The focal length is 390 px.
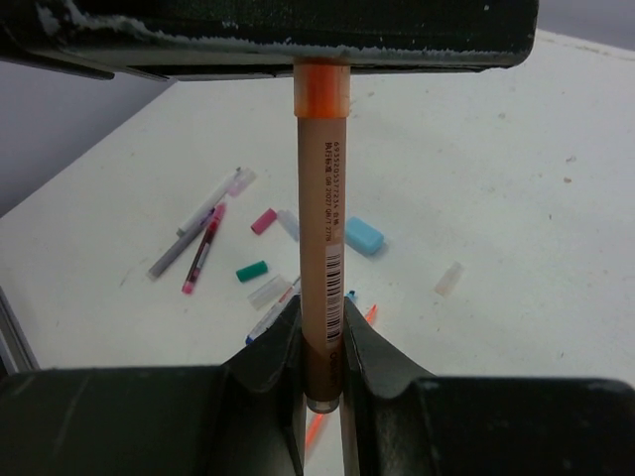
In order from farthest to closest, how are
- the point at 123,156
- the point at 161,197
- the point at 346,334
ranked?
the point at 123,156
the point at 161,197
the point at 346,334

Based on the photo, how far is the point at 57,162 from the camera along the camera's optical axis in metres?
0.598

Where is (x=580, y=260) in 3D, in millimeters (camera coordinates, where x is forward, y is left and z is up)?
(333, -220, -14)

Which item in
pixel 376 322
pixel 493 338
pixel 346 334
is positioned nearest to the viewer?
pixel 346 334

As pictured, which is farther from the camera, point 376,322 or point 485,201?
point 485,201

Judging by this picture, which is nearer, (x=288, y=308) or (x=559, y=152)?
(x=288, y=308)

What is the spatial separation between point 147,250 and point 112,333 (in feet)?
0.326

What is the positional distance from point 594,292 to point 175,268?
0.402 m

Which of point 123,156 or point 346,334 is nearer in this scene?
point 346,334

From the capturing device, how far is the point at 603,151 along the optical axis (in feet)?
1.259

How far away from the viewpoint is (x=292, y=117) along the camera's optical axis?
514mm

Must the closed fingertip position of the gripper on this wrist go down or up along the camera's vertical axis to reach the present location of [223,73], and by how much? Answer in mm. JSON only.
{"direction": "up", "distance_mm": 56}

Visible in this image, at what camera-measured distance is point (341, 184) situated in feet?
0.304

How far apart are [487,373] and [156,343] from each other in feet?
1.002

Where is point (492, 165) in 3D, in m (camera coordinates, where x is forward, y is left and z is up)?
(0.404, -0.174, 0.082)

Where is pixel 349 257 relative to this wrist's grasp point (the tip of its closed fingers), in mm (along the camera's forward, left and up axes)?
(236, -25, 5)

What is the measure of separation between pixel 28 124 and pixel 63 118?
46mm

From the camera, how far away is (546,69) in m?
0.458

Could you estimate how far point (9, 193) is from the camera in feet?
1.893

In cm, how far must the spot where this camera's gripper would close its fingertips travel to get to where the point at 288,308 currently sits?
2.6

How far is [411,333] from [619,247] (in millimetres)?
194

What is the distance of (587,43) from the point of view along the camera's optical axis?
18.31 inches

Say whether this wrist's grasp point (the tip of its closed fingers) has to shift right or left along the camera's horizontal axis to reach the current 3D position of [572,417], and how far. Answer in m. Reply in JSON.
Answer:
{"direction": "right", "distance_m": 0.022}

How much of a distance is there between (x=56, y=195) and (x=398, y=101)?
0.485 m

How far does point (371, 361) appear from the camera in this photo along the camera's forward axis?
3.37 inches

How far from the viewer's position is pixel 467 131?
436 millimetres

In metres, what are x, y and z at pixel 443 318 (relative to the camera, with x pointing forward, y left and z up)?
(0.334, -0.101, -0.064)
